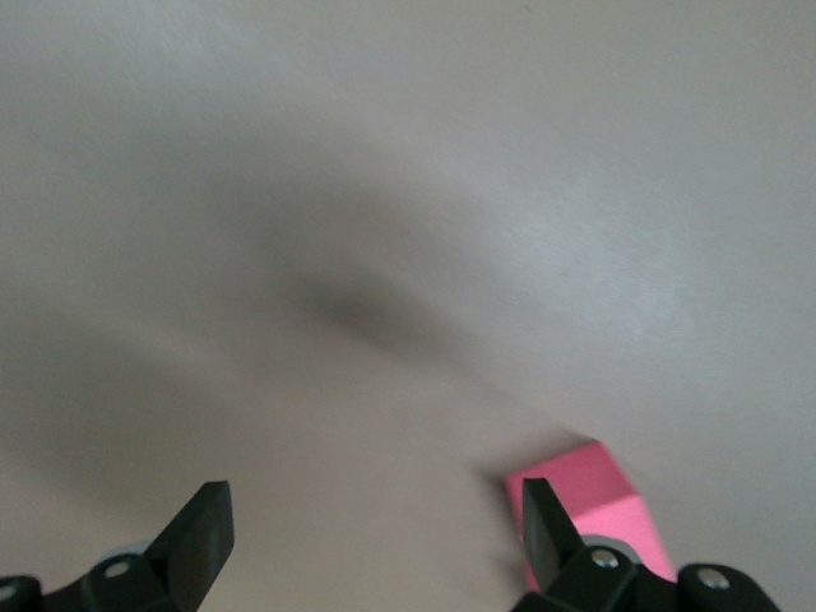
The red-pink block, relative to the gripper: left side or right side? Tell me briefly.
Right.
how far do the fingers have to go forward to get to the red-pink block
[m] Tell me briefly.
That'd be 0.071 m.
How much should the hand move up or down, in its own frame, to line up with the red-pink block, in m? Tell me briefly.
About 0.044 m down.
